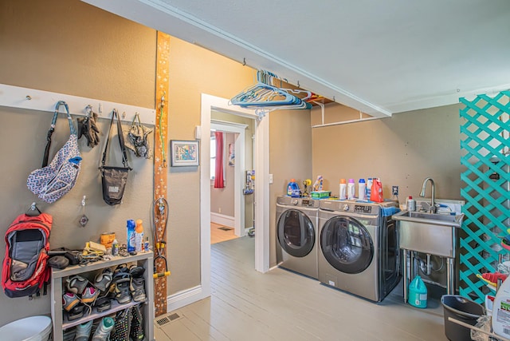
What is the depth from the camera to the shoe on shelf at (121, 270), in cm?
192.1
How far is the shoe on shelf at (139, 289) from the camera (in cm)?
184.9
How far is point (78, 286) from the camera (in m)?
1.666
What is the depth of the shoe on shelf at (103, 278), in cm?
174.8
